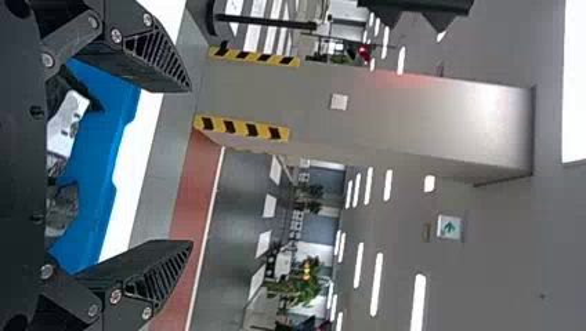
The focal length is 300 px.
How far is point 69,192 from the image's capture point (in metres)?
0.34

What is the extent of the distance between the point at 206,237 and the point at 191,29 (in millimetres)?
2124

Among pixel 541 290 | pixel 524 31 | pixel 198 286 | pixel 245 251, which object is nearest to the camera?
pixel 541 290

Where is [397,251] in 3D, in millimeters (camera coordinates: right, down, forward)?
(1770, 1560, 5316)

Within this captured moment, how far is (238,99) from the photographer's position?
247.5 cm

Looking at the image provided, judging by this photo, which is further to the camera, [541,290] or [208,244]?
[208,244]

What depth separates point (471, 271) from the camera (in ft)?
9.50

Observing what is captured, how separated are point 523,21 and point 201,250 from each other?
379.0 centimetres

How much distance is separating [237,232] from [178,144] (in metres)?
2.66

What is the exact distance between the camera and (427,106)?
2388 millimetres

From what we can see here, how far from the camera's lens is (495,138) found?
90.86 inches

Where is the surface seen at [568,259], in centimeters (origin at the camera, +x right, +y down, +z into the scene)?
(169.4, 60.1, 186.4)

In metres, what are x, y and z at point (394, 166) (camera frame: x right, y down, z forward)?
(0.903, 0.019, 2.796)

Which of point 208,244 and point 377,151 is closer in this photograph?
point 377,151

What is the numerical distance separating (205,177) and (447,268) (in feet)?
9.40

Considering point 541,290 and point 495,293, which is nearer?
point 541,290

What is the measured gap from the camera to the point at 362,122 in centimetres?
238.7

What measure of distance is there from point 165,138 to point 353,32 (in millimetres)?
9316

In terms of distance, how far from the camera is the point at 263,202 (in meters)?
6.57

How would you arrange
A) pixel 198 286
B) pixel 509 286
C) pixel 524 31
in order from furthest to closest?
1. pixel 198 286
2. pixel 524 31
3. pixel 509 286

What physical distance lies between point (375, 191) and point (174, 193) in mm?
6106

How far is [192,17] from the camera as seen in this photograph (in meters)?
2.23

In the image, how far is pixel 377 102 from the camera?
241.4 cm
